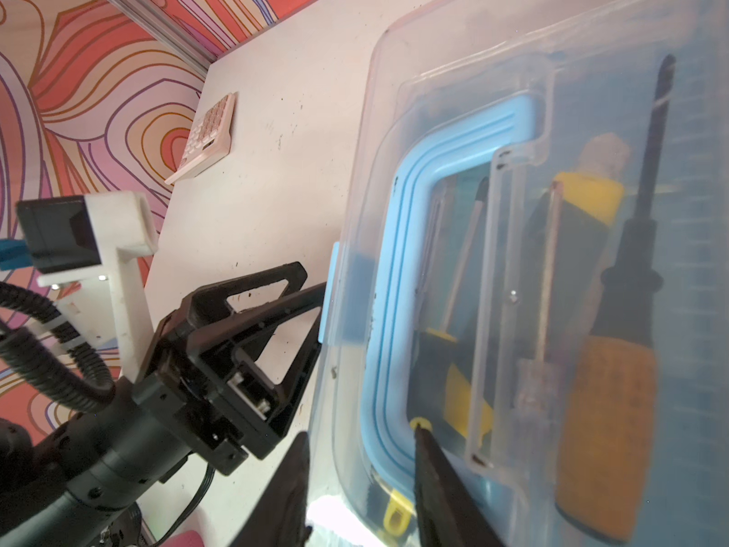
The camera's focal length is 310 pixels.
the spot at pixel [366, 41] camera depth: 357 millimeters
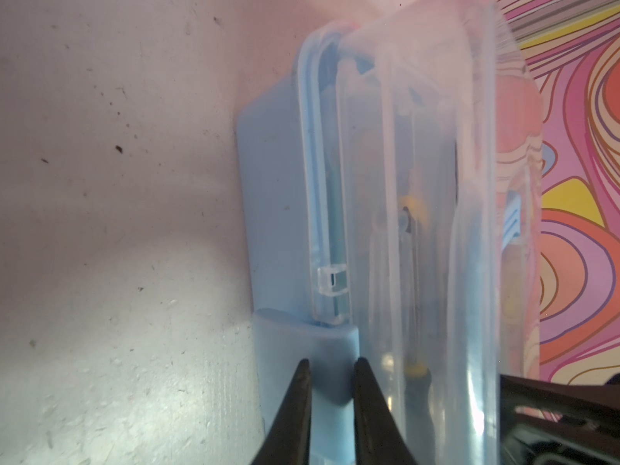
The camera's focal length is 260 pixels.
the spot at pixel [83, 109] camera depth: 112 millimeters
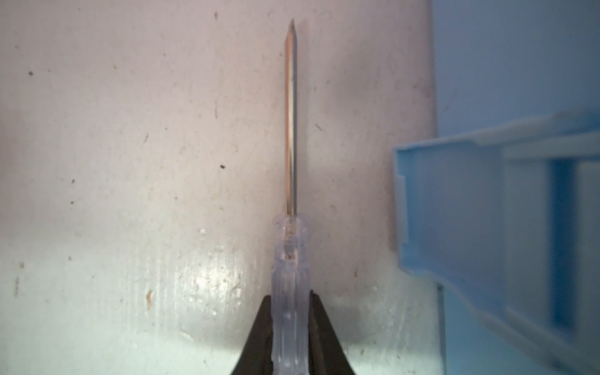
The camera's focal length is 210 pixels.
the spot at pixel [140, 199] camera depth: 97 millimeters
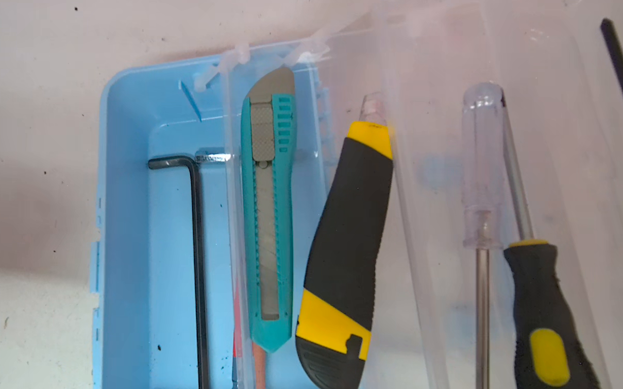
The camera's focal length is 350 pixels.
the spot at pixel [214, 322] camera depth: 264 millimeters
